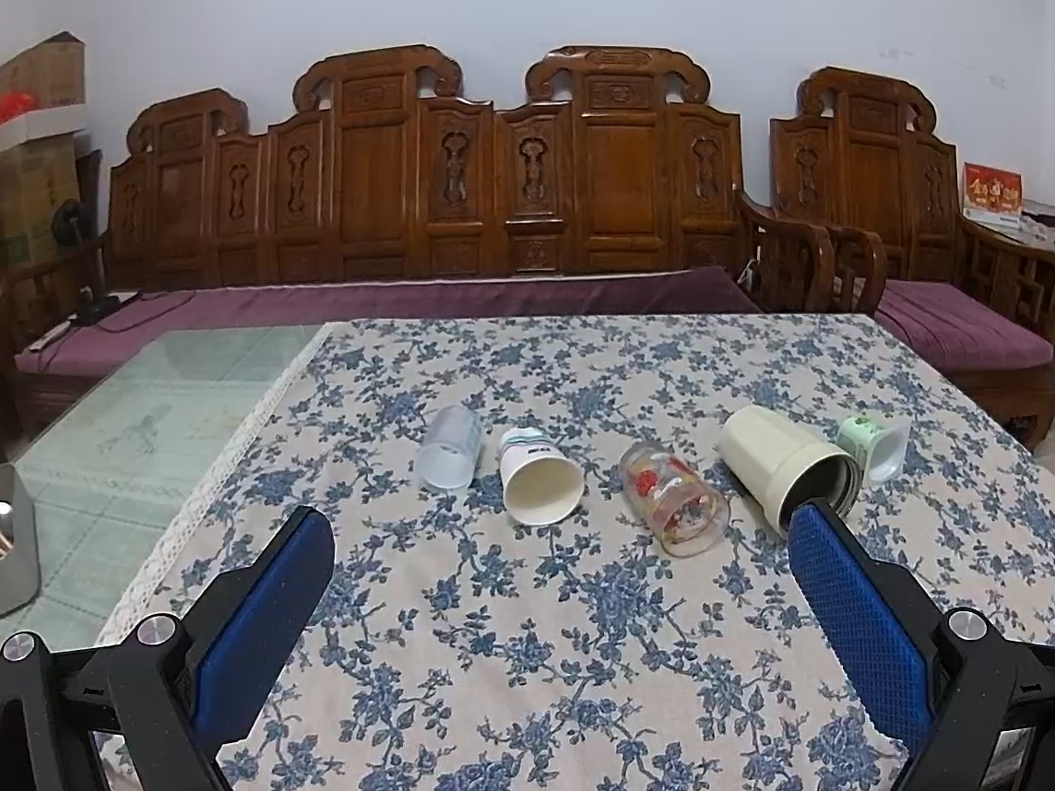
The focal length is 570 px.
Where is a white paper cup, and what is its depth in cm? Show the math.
Pixel: (540, 477)
Edge pixels: (500, 480), (581, 470)
Size in pixels = sqrt((581 - 500)**2 + (480 - 470)**2) = 82 px
Real size ~ 7.1 cm
Depth = focal length * real size / size in pixels = 570 * 7.1 / 82 = 49.4 cm
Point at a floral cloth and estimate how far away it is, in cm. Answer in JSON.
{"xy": [504, 710], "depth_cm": 31.5}
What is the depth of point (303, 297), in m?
1.421
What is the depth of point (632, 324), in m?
0.921
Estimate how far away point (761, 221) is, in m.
1.332
